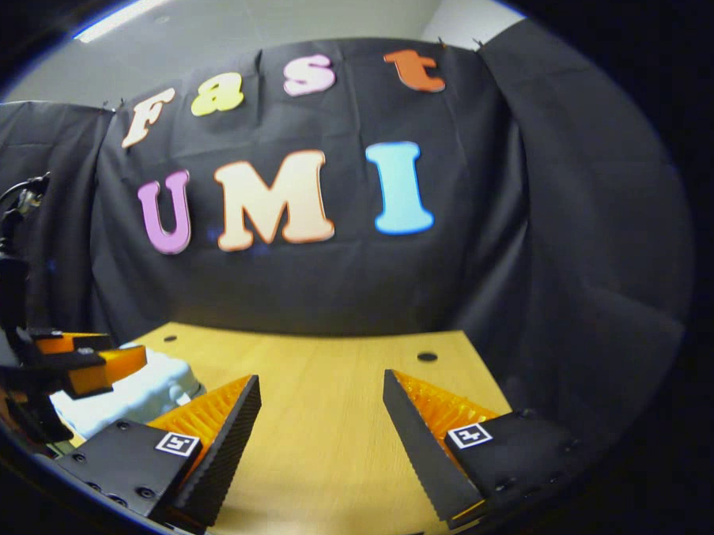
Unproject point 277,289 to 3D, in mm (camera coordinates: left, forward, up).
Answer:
(254, 785, -82)

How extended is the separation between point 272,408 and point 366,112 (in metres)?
1.022

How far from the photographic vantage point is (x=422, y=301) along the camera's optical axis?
0.804 meters

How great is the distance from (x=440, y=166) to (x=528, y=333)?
2.525ft

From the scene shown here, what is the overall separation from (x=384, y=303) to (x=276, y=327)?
0.376 meters

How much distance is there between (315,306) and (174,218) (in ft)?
2.049

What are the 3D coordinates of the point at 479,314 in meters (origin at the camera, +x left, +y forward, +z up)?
(-0.455, 0.840, -0.189)

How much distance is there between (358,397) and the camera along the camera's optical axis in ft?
1.663

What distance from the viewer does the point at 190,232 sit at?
72.9 cm

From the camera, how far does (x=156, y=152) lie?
0.684 metres

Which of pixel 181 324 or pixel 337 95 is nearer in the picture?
pixel 337 95

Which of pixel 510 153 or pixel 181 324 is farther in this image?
pixel 181 324

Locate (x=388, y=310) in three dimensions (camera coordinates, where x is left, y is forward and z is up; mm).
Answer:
(-105, 804, -155)

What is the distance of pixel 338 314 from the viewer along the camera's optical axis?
2.635ft

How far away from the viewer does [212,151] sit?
27.89 inches

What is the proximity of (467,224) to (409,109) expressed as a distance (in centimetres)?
49.6

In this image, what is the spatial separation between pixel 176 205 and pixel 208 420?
2.953 feet

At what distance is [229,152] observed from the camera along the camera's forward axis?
2.346 feet

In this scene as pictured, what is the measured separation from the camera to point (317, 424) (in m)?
0.415

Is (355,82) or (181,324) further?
(181,324)

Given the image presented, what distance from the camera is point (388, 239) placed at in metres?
0.768
